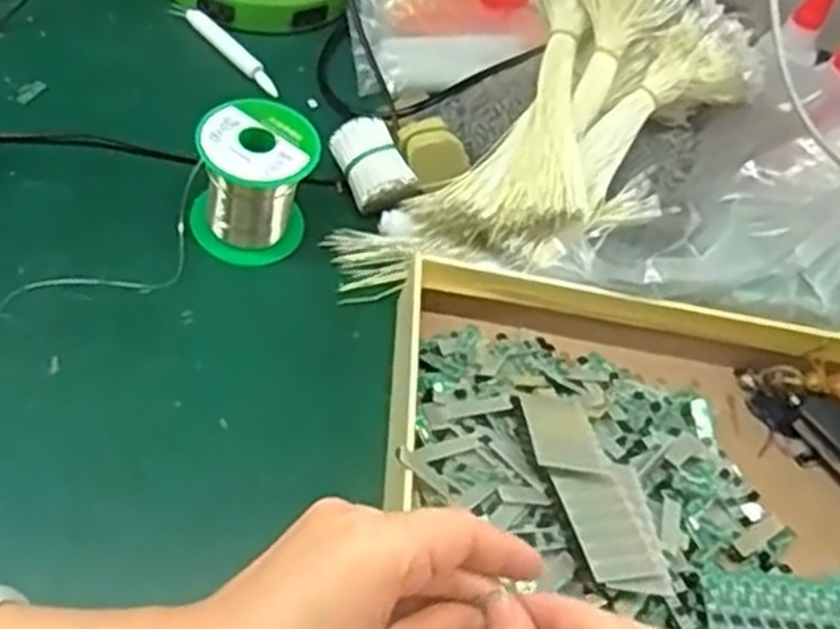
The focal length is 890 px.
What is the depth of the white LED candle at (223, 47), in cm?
65.2
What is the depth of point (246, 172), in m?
0.492
